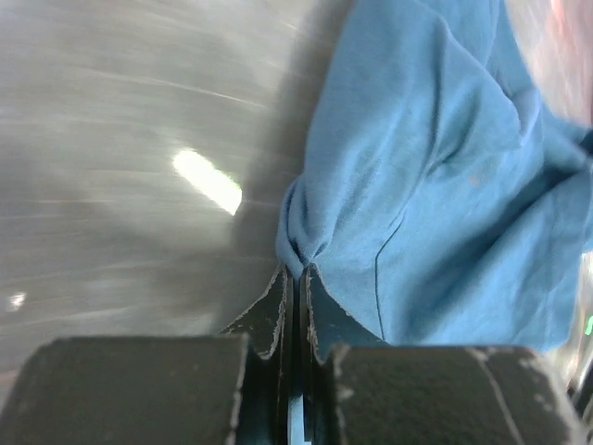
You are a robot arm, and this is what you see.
Depth estimate for the spot at (149, 147), please. Measure in millimeters. Number only.
125

For this image, determine the depth of the spot at (321, 307). Measure in millimeters. Number only.
94

Camera-to-spot at (488, 215) range (millimeters)? Number only.
225

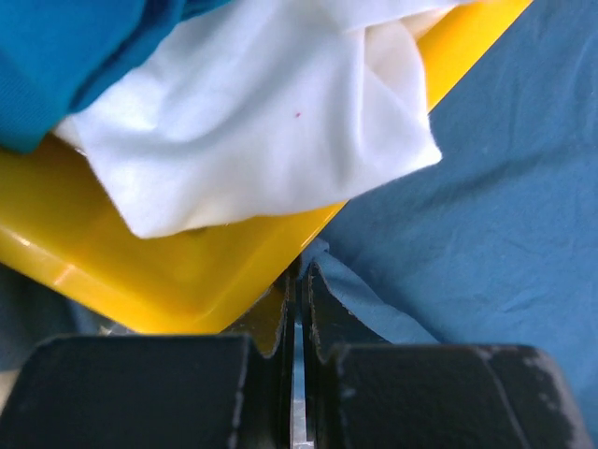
Depth estimate for the spot at (505, 233), please. Measure in millimeters. Number only.
238

For this image, determine the depth of the spot at (530, 151). Measure in millimeters. Number only.
223

Camera-to-spot at (125, 267) range (millimeters)? Number only.
117

